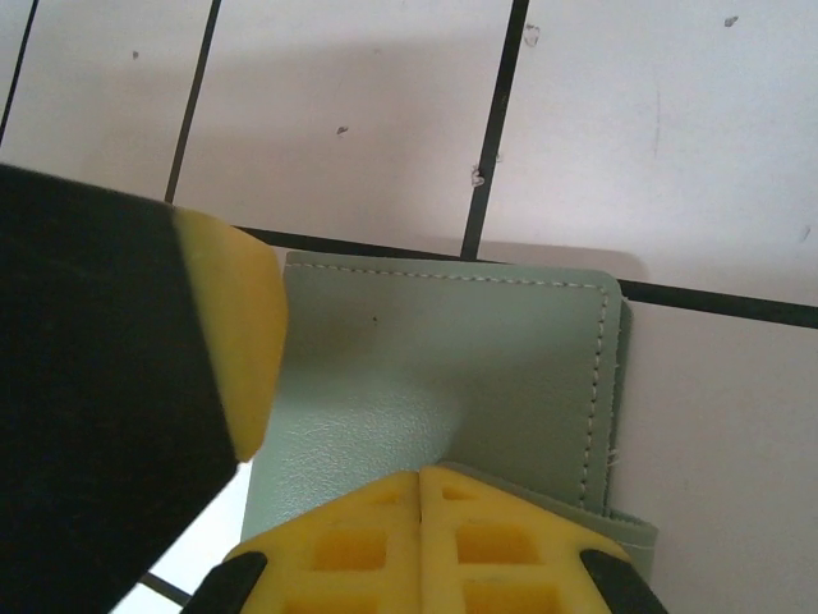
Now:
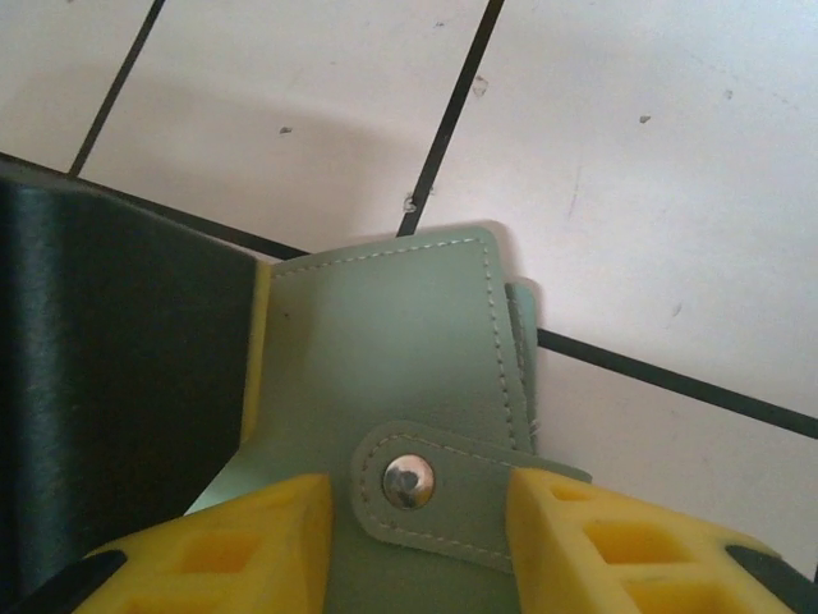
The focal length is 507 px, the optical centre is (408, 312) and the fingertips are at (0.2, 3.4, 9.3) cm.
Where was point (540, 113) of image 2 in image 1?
[603, 46]
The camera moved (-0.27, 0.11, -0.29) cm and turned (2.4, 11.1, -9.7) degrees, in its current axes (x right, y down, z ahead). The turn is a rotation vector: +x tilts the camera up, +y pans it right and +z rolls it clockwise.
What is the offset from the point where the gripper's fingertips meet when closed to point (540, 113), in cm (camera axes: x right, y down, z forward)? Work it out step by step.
Same point in image 1: (603, 46)
Lens distortion: small, but the shift is too small to rely on once the turn is undone
Depth by eye ~ 12.2 cm
Right of the camera = (x - centre x) * depth / focal length = (540 - 408) * 12.2 / 507 = 3.2 cm
Down from the camera = (y - centre y) * depth / focal length = (113 - 312) * 12.2 / 507 = -4.8 cm
From the fingertips = (right, down, depth) - fingertips = (3.2, -4.8, 12.2) - (0.2, 3.4, 9.3) = (3.0, -8.2, 2.9) cm
If I closed now, would that point be between the fingertips? no
